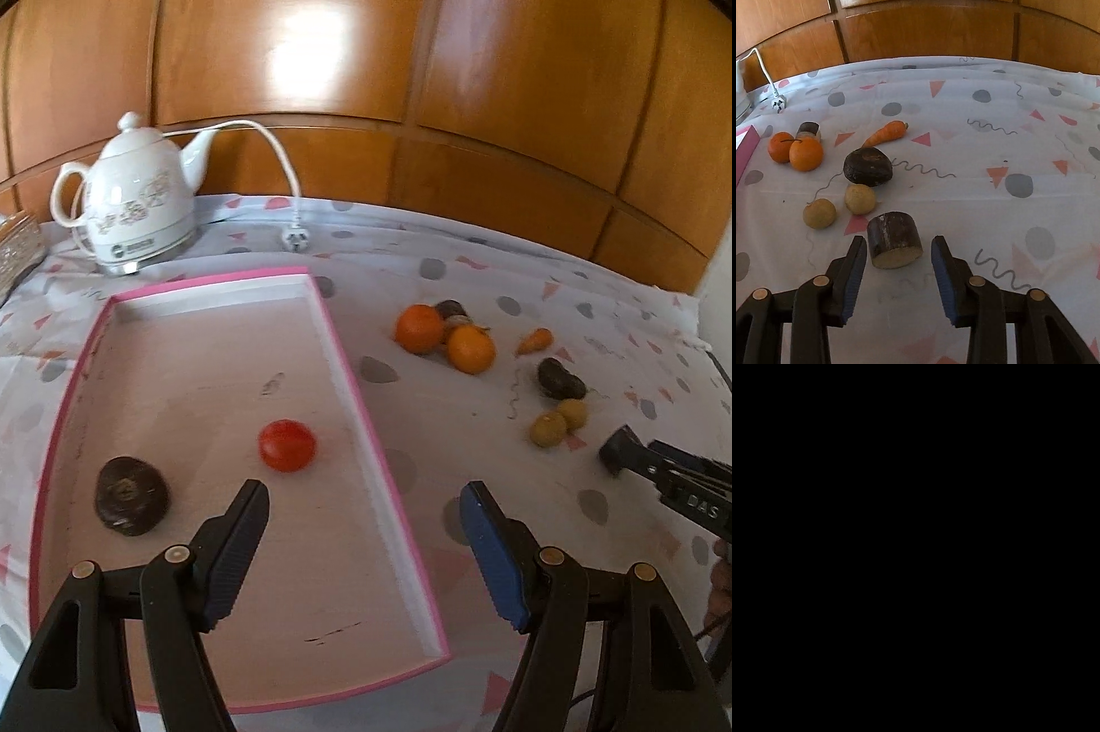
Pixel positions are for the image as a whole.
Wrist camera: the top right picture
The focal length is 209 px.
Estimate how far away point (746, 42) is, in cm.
34.6
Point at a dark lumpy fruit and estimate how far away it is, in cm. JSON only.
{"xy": [868, 166], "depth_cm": 18.2}
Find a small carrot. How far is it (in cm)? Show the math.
Position in the image: (888, 132)
Edges: (865, 140), (908, 125)
Span in the image = √((908 − 865)² + (140 − 125)²) = 46 px
Physical span ≈ 5.3 cm
Distance = focal length × physical span / span in the image = 209 × 5.3 / 46 = 24.1 cm
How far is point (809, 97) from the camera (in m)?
0.372
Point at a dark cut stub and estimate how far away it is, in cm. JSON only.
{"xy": [895, 244], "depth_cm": 12.1}
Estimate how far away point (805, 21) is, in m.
0.329
